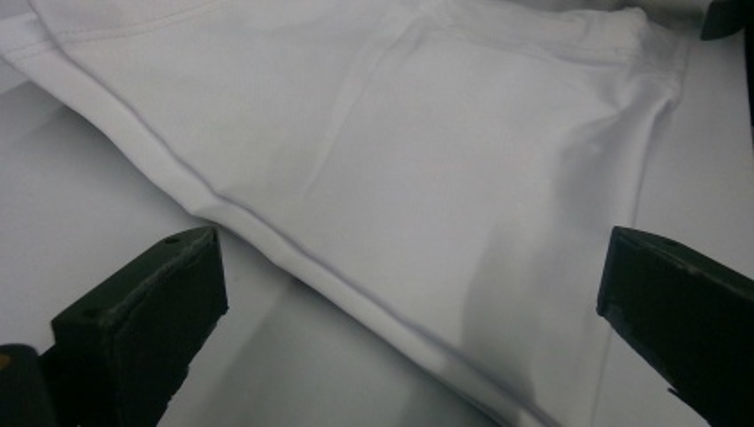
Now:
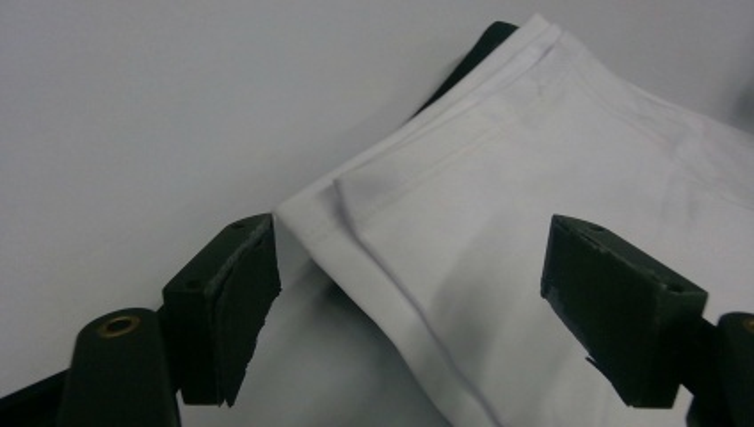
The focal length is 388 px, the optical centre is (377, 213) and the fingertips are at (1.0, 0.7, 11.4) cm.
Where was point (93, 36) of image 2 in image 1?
out of view
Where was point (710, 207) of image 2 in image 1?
[437, 42]
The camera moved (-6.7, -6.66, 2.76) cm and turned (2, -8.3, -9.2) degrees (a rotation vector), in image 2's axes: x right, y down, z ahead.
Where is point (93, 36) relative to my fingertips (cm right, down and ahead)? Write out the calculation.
Same point in image 1: out of view, so can't triangulate
Depth: about 19.1 cm
Right of the camera: about -14.2 cm
Down from the camera: about -8.9 cm
Offset = (right, down, depth) - fingertips = (-14.2, -8.9, 19.1) - (1.0, 0.7, 11.4) = (-15.2, -9.6, 7.7) cm
Between the fingers? no
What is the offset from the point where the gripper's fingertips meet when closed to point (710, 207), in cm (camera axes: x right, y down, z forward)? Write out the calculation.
Same point in image 1: (437, 42)
Lens distortion: small
Without the rotation = (437, 42) rotated by (-2, 8.3, 9.2) degrees = (521, 68)
Disparity in x = 521 - 710 = -189 px
Pixels from centre = 521 - 377 = 144 px
Depth = (focal length * move right - pixels from centre * move ahead) / disparity = (388 * (-6.7) - 144 * 2.76) / (-189) = (-2599.6 - 397.44) / (-189) = -2997.04 / (-189) = 15.9 cm
Right of the camera: about 13.8 cm
Down from the camera: about -0.3 cm
Offset = (right, down, depth) - fingertips = (13.8, -0.3, 15.9) - (1.0, 0.7, 11.4) = (12.8, -1.0, 4.5) cm
Between the fingers? no
